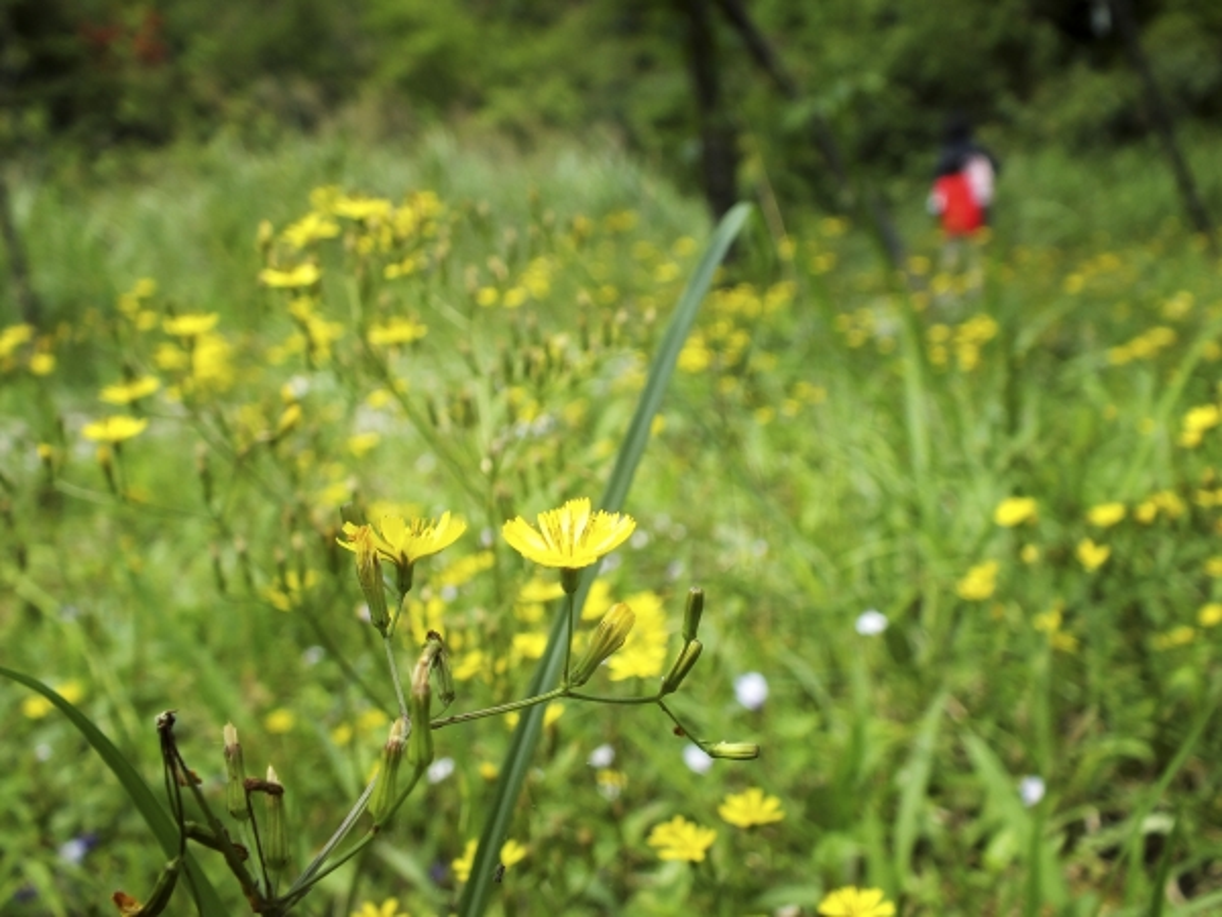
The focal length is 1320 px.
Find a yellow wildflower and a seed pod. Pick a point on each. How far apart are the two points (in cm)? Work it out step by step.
Yellow wildflower: at (569, 534), depth ≈ 10.6 cm
Seed pod: at (275, 824), depth ≈ 9.9 cm
Gap in the image plane ≈ 3.0 cm
Depth gap = 10.6 − 9.9 = 0.7 cm
Straight-line distance = √(gap in the image plane² + depth gap²) = √(3.0² + 0.7²) = 3.1 cm
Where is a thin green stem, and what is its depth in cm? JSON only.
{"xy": [500, 708], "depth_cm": 9.8}
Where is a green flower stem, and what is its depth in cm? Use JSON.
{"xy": [351, 850], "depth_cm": 9.8}
